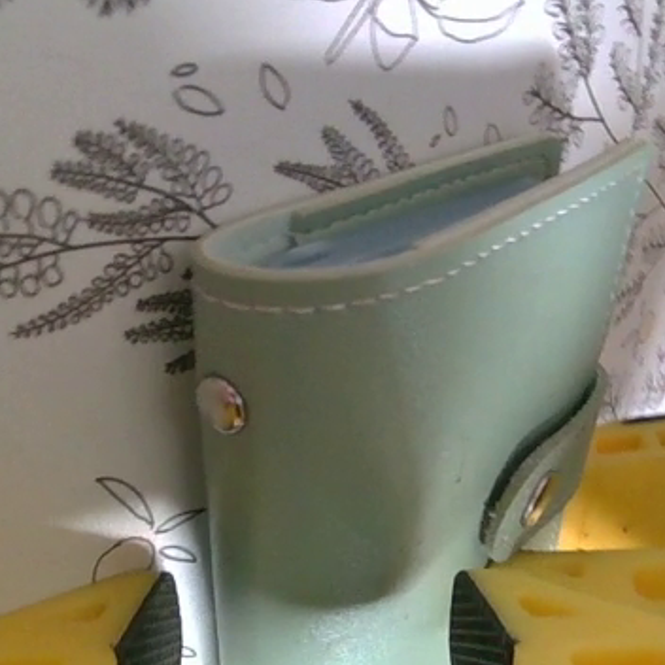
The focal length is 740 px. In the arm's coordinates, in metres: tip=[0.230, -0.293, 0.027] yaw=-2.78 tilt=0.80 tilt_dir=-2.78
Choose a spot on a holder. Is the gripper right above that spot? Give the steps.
Holder: pixel (390, 427)
Where the gripper would land: (315, 603)
Error right in the picture ≈ 0.007 m
Error up in the picture ≈ 0.026 m
Picture right, in the arm's axes = (cos(yaw), sin(yaw)) = (cos(-2.78), sin(-2.78)) = (-0.935, -0.354)
Picture up, in the arm's axes = (-sin(yaw), cos(yaw)) = (0.354, -0.935)
Move = error right × picture right + error up × picture up = 0.007 × (-0.935, -0.354) + 0.026 × (0.354, -0.935) = (0.003, -0.027) m
Target = tip + move = (0.230, -0.293) + (0.003, -0.027) = (0.233, -0.320) m
Distance to move = √(0.003² + (-0.027)²) = 0.027 m
Lined up (within 0.02 m)? 0.027 ≥ 0.02, so no
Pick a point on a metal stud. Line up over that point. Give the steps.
Metal stud: pixel (225, 407)
Where the gripper would land: (315, 603)
Error right in the picture ≈ -0.007 m
Error up in the picture ≈ 0.030 m
Picture right, in the arm's axes = (cos(yaw), sin(yaw)) = (cos(-2.78), sin(-2.78)) = (-0.935, -0.354)
Picture up, in the arm's axes = (-sin(yaw), cos(yaw)) = (0.354, -0.935)
Move = error right × picture right + error up × picture up = -0.007 × (-0.935, -0.354) + 0.030 × (0.354, -0.935) = (0.017, -0.026) m
Target = tip + move = (0.230, -0.293) + (0.017, -0.026) = (0.247, -0.319) m
Distance to move = √(0.017² + (-0.026)²) = 0.031 m
Already lined up (within 0.02 m)? 0.031 ≥ 0.02, so no
